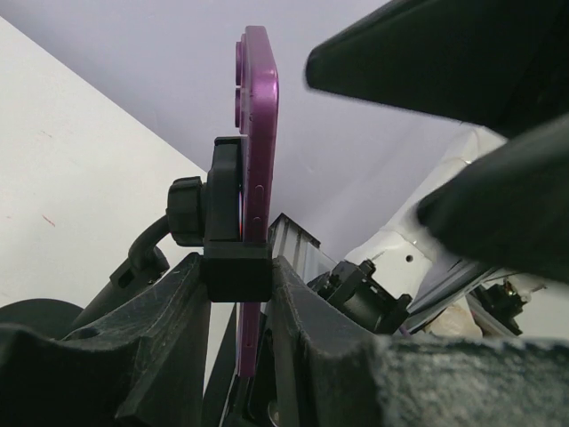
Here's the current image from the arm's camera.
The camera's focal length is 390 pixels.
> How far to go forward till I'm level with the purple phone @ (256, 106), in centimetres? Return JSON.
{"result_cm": 0.6}
